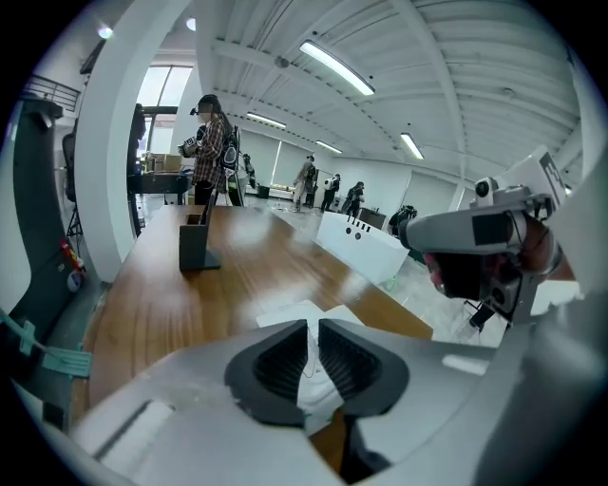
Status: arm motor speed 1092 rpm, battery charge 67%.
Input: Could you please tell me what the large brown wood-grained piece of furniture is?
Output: A table
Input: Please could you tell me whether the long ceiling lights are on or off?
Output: They are on
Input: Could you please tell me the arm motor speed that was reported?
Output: 1092 rpm
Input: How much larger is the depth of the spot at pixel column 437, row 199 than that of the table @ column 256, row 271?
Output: approximately 2909 mm
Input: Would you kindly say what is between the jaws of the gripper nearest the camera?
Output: Something white, like paper or cloth
